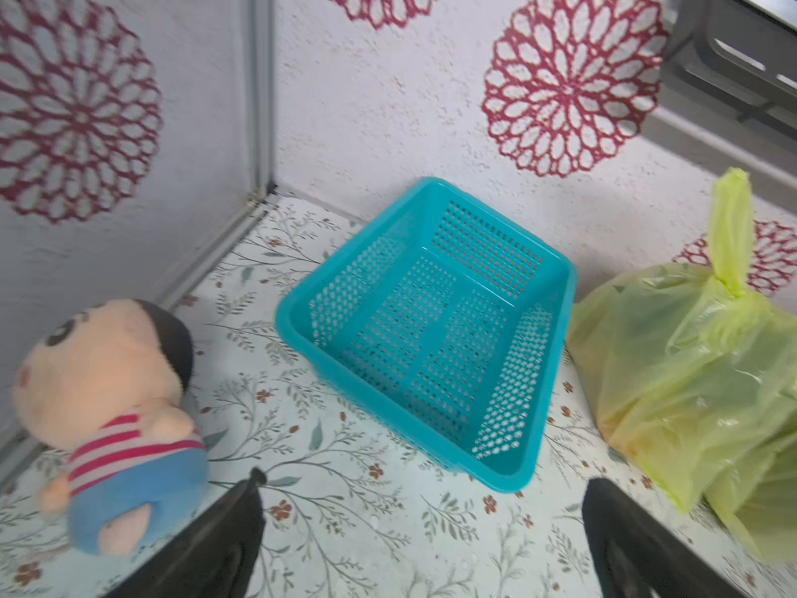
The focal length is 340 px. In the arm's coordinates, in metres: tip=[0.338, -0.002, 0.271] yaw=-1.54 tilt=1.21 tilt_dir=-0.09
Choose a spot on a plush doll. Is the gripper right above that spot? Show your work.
Plush doll: pixel (110, 414)
Where the gripper would land: (332, 581)
Error right in the image ~ -0.171 m
Error up in the image ~ 0.075 m
Image right, in the arm's axes = (cos(yaw), sin(yaw)) = (cos(-1.54), sin(-1.54)) = (0.031, -1.000)
Image up, in the arm's axes = (-sin(yaw), cos(yaw)) = (1.000, 0.031)
Move = error right * image right + error up * image up = -0.171 * (0.031, -1.000) + 0.075 * (1.000, 0.031) = (0.070, 0.173) m
New position = tip + move = (0.338, -0.002) + (0.070, 0.173) = (0.408, 0.171) m
Distance to move = sqrt(0.070**2 + 0.173**2) = 0.187 m
Lined up (within 0.02 m)? 0.187 >= 0.02, so no
